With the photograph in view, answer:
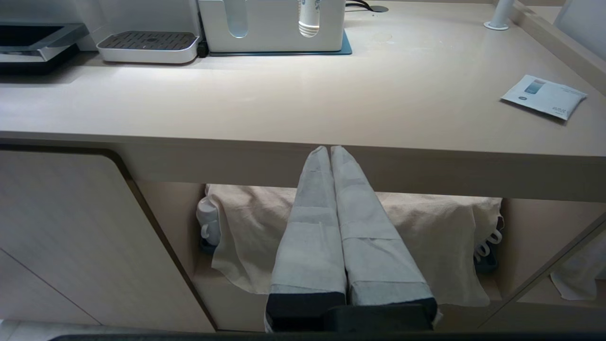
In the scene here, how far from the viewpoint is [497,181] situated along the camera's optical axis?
1.527 ft

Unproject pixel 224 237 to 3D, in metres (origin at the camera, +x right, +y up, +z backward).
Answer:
(-0.201, -0.164, -0.794)

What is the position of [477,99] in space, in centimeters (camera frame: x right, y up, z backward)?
(29.9, 12.7, -52.1)

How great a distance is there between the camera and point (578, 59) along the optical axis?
0.591 metres

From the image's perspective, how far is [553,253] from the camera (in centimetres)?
62.8

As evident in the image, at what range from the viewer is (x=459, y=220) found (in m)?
0.722

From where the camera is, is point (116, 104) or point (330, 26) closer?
point (116, 104)

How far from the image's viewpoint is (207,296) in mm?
875

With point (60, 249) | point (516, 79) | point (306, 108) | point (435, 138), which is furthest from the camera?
point (60, 249)

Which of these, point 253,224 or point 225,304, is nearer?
point 253,224

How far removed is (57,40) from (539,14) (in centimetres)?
105.0

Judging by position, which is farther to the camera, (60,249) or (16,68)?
(60,249)

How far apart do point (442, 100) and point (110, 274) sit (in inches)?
34.00

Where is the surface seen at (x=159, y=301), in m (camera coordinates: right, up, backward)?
(-0.412, -0.366, -0.886)

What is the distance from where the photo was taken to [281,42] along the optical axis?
63.0 cm

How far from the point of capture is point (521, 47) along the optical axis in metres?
0.674

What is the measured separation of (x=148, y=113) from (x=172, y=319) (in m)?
0.774

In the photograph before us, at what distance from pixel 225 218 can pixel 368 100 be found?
45.8cm

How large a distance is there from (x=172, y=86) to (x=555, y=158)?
0.612 m

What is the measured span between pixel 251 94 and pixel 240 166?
138 millimetres

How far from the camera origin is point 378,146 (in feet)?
1.418

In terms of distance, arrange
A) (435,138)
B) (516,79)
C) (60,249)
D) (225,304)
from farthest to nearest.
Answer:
1. (225,304)
2. (60,249)
3. (516,79)
4. (435,138)

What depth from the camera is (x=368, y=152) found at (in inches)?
17.24
